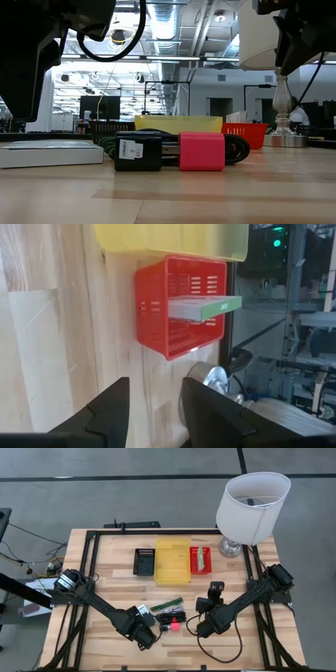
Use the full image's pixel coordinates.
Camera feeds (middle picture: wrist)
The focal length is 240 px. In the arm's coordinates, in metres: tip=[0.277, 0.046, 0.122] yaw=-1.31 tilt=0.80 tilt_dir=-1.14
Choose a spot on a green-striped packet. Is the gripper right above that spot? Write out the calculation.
Green-striped packet: pixel (206, 308)
Where the gripper would land: (29, 339)
Error right in the image ≈ 0.154 m
Error up in the image ≈ 0.024 m
Image right, in the arm's axes = (cos(yaw), sin(yaw)) = (cos(-1.31), sin(-1.31)) = (0.258, -0.966)
Image up, in the arm's axes = (-sin(yaw), cos(yaw)) = (0.966, 0.258)
Move = error right · image right + error up · image up = 0.154 · (0.258, -0.966) + 0.024 · (0.966, 0.258) = (0.063, -0.143) m
New position = tip + move = (0.277, 0.046) + (0.063, -0.143) = (0.340, -0.097) m
Length of the move = √(0.063² + (-0.143)²) = 0.156 m
Lined up (within 0.02 m)? 0.156 ≥ 0.02, so no
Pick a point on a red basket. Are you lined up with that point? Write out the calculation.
Red basket: pixel (181, 333)
Where the gripper would land: (29, 339)
Error right in the image ≈ 0.222 m
Error up in the image ≈ -0.022 m, after correcting for the viewing angle (in raw pixels, the point is above the landing spot)
Image right, in the arm's axes = (cos(yaw), sin(yaw)) = (cos(-1.31), sin(-1.31)) = (0.258, -0.966)
Image up, in the arm's axes = (-sin(yaw), cos(yaw)) = (0.966, 0.258)
Move = error right · image right + error up · image up = 0.222 · (0.258, -0.966) + (-0.022) · (0.966, 0.258) = (0.036, -0.220) m
New position = tip + move = (0.277, 0.046) + (0.036, -0.220) = (0.313, -0.174) m
Length of the move = √(0.036² + (-0.220)²) = 0.223 m
Lined up (within 0.02 m)? 0.223 ≥ 0.02, so no
